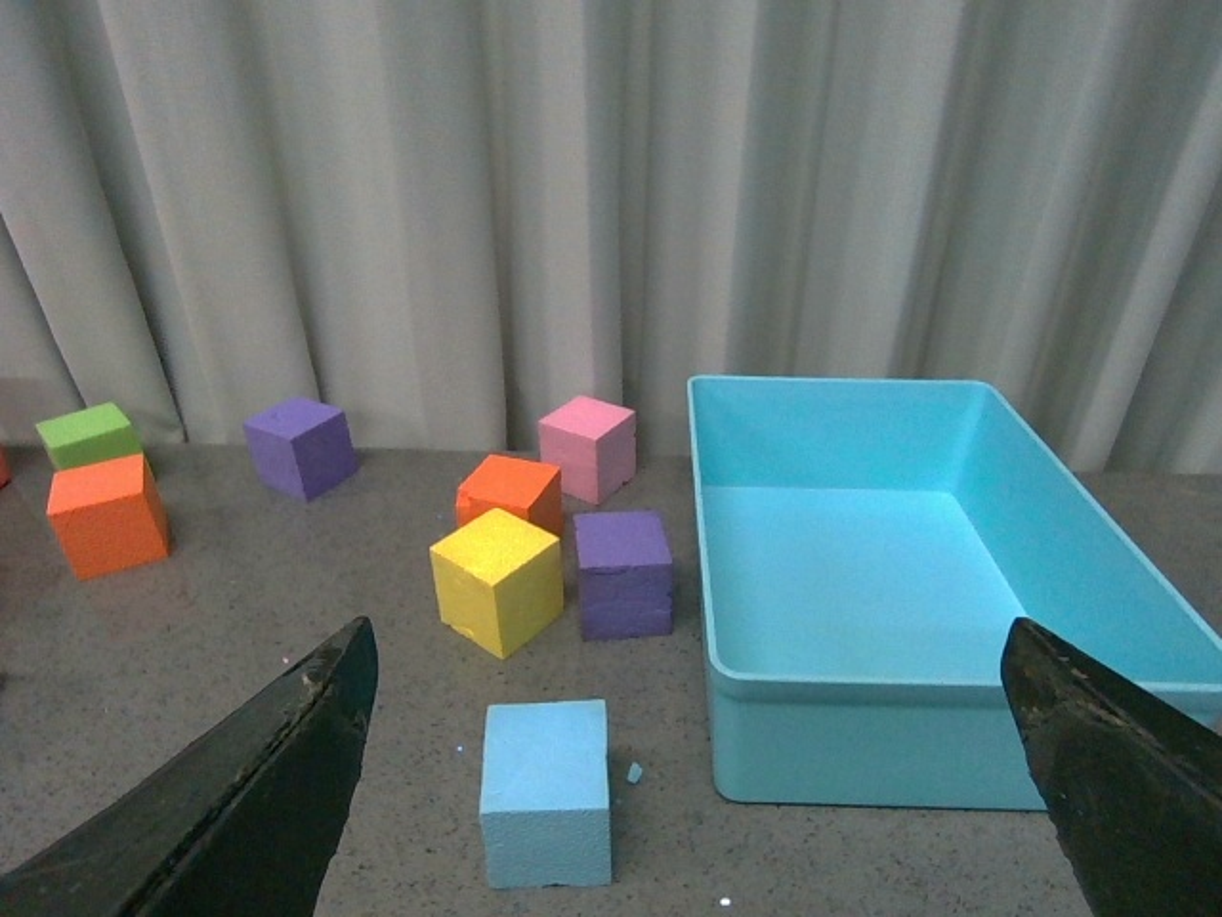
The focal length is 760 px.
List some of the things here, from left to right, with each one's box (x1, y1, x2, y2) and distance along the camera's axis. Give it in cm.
- green cube: [36, 403, 143, 470]; 61.1 cm
- orange cube: [48, 455, 170, 579]; 53.0 cm
- purple cube: [242, 397, 357, 501]; 61.4 cm
- yellow cube: [430, 508, 563, 659]; 45.0 cm
- orange cube: [454, 455, 563, 537]; 53.0 cm
- light blue cube: [479, 699, 611, 888]; 33.7 cm
- pink cube: [538, 395, 636, 504]; 60.9 cm
- purple cube: [573, 510, 674, 640]; 46.6 cm
- blue plastic bin: [689, 376, 1222, 810]; 57.3 cm

